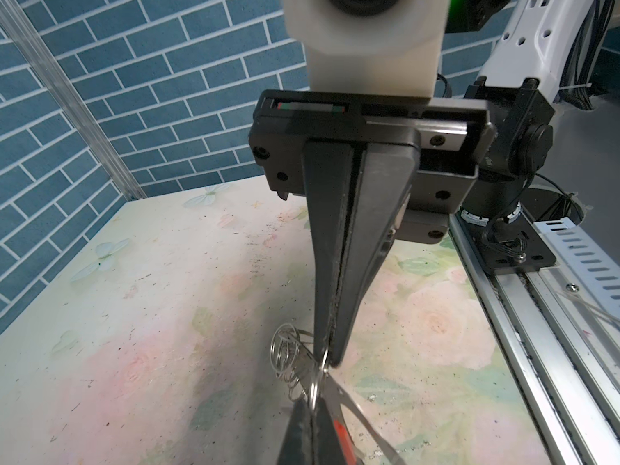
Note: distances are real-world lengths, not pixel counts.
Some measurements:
est. distance the spot at (486,312) to the spot at (486,292) ... 0.020 m
distance between the spot at (291,179) and the spot at (211,9) ... 0.529 m
est. distance the spot at (235,103) to the spot at (346,133) ... 0.564 m
closest between the spot at (486,292) and the spot at (211,9) ... The spot at (486,292)
how much farther the spot at (50,244) is than the spot at (346,133) ... 0.435 m
distance camera to the spot at (486,312) ... 0.290 m
the spot at (235,103) camera distance ... 0.598 m
the spot at (291,179) distance from viewpoint ... 0.144 m
